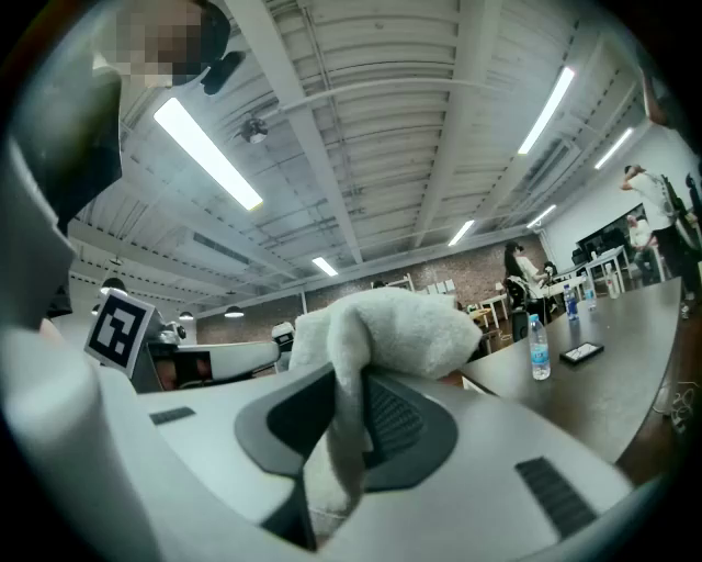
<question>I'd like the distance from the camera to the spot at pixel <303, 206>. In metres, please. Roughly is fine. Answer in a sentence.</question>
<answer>From the lens, the spot at pixel <303, 206> is about 2.4 m away.</answer>
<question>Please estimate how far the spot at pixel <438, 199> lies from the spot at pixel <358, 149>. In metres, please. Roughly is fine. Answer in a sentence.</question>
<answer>The 3D distance between the spot at pixel <438, 199> and the spot at pixel <358, 149> comes to 1.5 m.</answer>
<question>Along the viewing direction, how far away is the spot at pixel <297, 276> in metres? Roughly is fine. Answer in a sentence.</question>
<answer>The camera is separated from the spot at pixel <297, 276> by 4.5 m.</answer>
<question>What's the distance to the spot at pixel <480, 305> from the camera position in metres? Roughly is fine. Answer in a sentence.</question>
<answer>The camera depth at the spot at pixel <480, 305> is 3.9 m.</answer>
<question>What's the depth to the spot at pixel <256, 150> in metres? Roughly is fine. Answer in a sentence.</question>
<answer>The spot at pixel <256, 150> lies at roughly 1.3 m from the camera.</answer>
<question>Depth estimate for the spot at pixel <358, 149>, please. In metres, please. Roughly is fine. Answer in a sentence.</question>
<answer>From the lens, the spot at pixel <358, 149> is about 1.7 m away.</answer>
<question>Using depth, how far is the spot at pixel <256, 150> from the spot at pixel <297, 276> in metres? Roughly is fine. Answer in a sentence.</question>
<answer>The direct distance between the spot at pixel <256, 150> and the spot at pixel <297, 276> works out to 3.4 m.</answer>
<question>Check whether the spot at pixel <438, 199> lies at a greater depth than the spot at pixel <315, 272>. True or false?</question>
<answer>False</answer>
